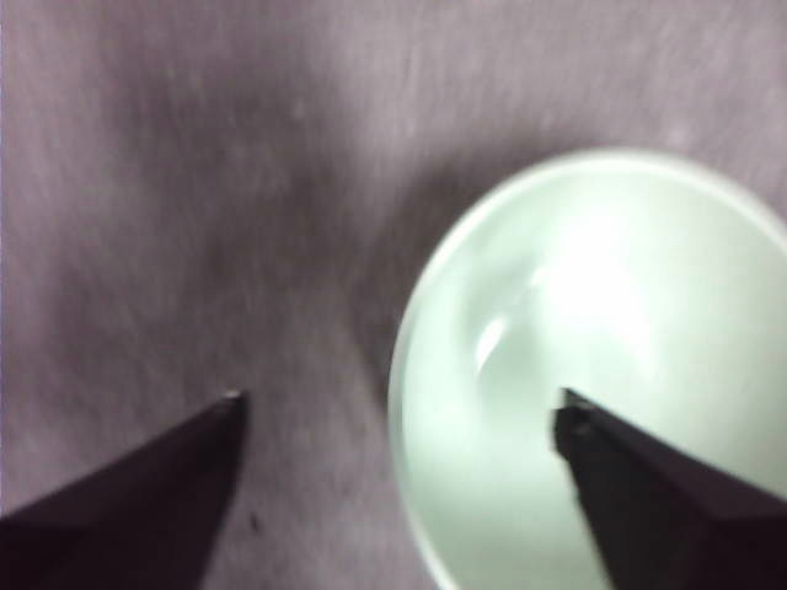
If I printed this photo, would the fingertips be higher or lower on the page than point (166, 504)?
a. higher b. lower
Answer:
a. higher
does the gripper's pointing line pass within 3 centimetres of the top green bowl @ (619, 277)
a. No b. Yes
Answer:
a. No
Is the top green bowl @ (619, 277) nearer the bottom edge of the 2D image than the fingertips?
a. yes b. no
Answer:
b. no
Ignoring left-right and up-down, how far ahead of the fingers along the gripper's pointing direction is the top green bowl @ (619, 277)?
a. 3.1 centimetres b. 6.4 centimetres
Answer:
b. 6.4 centimetres
